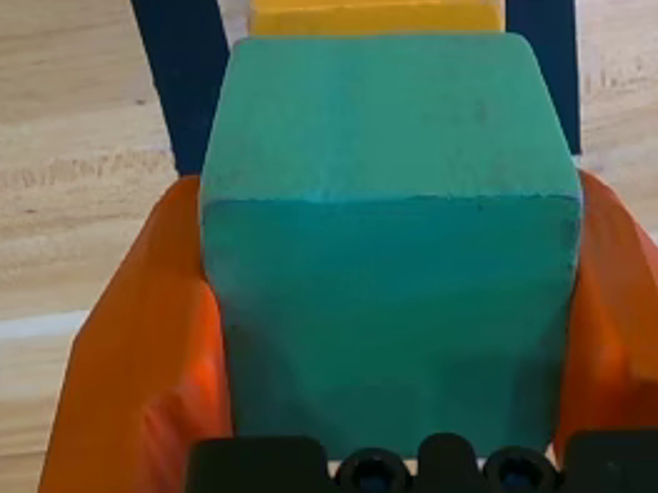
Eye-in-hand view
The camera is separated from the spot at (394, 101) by 12.5cm.
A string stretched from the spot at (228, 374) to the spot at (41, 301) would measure 16.6cm.
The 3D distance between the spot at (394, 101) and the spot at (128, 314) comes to 4.2cm.
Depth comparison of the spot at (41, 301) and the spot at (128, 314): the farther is the spot at (41, 301).
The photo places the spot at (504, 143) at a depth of 11.8cm.
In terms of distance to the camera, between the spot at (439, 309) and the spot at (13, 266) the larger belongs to the spot at (13, 266).
